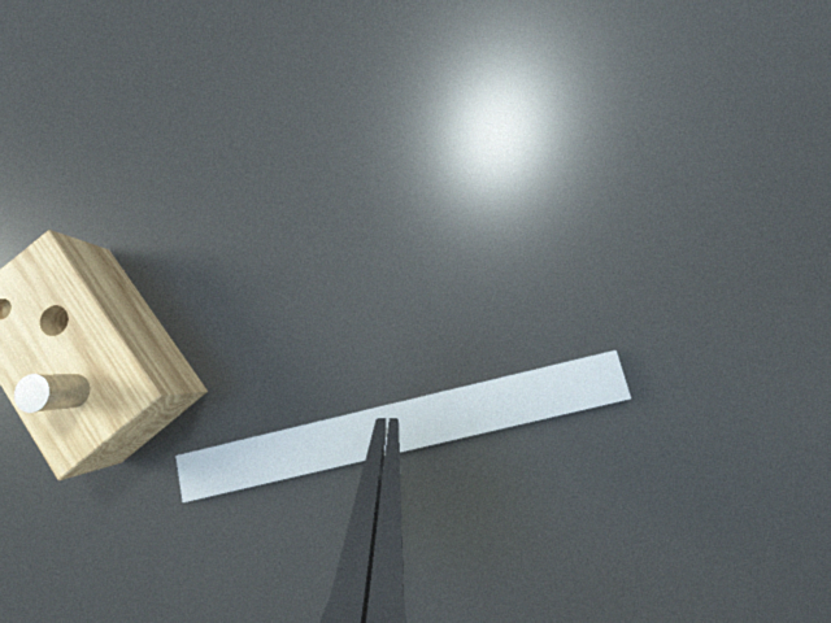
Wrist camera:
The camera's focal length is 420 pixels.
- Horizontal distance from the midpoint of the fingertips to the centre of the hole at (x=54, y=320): 12.9 centimeters
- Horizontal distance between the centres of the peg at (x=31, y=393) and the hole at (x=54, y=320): 2.7 centimeters
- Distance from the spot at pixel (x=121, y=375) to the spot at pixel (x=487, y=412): 13.2 centimeters
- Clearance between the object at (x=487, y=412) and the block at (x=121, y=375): 1.4 centimeters
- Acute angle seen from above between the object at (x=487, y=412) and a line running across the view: 14 degrees
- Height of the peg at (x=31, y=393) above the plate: 1.5 centimeters
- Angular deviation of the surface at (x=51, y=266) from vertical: 90 degrees
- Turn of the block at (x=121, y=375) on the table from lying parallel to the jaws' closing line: 51 degrees
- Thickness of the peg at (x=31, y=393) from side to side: 1.2 centimeters
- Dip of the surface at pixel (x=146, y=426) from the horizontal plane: 90 degrees
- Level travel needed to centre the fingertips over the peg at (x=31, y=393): 11.4 centimeters
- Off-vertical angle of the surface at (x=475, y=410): 90 degrees
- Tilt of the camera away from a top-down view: 9 degrees
